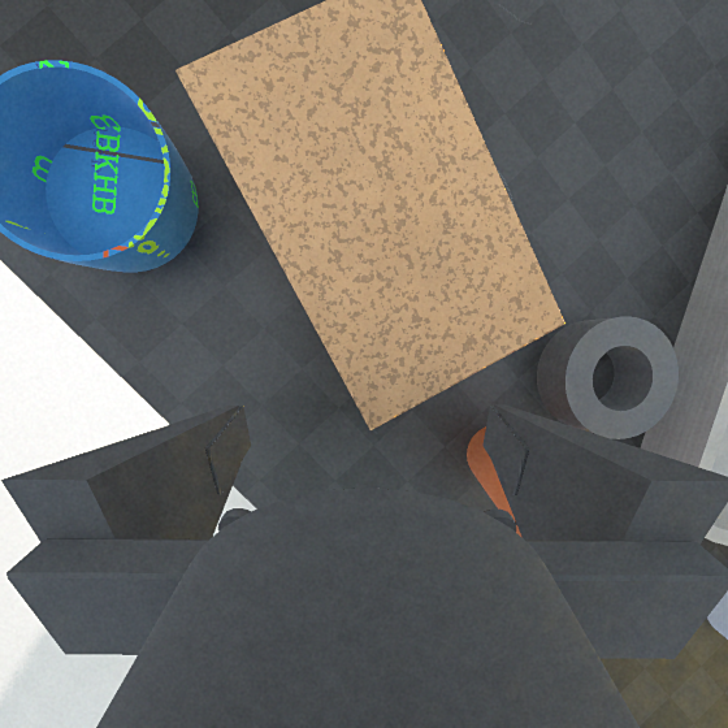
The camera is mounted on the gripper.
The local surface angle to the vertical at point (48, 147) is 9 deg.
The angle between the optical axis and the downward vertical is 6 deg.
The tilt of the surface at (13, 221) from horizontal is 86 deg.
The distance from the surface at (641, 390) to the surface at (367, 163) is 0.167 metres.
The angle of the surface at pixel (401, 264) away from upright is 90 deg.
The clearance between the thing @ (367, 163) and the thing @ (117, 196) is 0.016 metres.
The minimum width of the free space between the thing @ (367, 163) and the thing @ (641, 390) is 0.026 metres.
